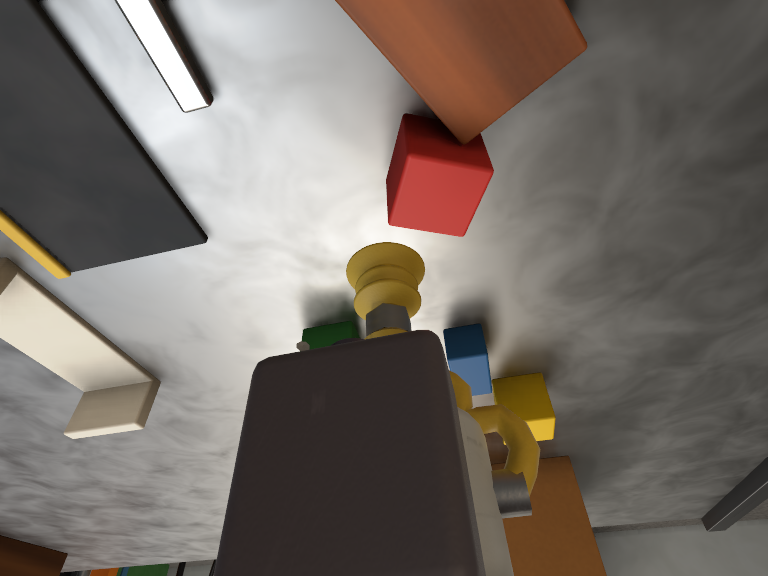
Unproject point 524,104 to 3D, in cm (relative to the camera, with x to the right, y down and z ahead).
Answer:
(6.8, -8.9, 20.6)

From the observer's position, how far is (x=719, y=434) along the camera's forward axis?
49.7 centimetres

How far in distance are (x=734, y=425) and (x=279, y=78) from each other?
581 mm

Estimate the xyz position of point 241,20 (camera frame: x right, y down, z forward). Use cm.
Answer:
(-5.9, -11.1, 17.8)

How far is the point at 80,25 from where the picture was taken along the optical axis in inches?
7.00

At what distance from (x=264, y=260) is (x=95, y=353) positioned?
0.178m

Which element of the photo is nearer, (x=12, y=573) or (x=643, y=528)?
(x=12, y=573)

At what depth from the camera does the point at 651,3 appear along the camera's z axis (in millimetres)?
176

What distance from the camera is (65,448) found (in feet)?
1.590

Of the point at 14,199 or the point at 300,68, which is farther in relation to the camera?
the point at 14,199

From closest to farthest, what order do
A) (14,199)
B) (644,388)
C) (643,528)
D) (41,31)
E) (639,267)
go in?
(41,31), (14,199), (639,267), (644,388), (643,528)

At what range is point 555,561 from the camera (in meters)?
0.464

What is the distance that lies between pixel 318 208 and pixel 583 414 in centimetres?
36.8

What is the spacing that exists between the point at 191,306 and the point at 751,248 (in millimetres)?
383

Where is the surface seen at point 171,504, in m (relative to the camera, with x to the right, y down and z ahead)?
(-0.318, 0.324, 0.640)

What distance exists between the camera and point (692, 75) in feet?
0.650

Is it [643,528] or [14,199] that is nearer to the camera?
[14,199]

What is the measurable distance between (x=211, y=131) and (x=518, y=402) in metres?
0.313

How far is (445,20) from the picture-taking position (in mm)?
157

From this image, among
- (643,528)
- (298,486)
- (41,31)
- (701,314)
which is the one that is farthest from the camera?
(643,528)

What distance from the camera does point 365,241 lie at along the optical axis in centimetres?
26.8

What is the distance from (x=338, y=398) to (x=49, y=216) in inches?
10.30

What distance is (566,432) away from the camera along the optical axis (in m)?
0.483
